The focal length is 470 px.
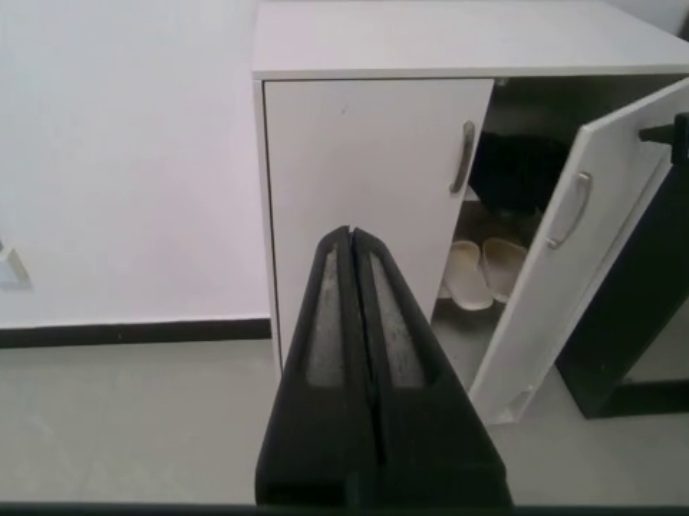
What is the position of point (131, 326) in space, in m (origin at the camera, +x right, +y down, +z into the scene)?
(-0.476, 0.152, 1.022)

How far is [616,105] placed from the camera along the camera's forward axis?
0.647 meters

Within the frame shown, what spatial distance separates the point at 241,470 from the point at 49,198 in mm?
610

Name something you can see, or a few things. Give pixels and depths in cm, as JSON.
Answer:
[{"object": "beige slippers", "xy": [485, 273], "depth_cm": 81.8}, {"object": "black slippers", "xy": [518, 171], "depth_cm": 68.4}]

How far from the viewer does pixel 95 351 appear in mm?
1041

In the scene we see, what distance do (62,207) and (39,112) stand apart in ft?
0.586

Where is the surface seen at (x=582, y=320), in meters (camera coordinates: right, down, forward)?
(0.475, 0.126, 0.981)

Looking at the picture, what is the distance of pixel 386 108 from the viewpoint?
479 millimetres

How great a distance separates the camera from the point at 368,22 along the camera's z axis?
559 millimetres

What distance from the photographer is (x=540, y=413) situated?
1.022m

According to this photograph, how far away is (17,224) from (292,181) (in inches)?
24.45

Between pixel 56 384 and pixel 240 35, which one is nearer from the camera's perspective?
pixel 240 35

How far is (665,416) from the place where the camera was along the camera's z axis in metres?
1.047

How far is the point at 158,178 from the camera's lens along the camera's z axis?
79.7 cm

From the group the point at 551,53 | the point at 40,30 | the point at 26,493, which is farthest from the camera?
the point at 26,493

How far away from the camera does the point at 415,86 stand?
47.0 cm

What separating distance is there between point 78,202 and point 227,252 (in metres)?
0.281

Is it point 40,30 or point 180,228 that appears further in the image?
point 180,228
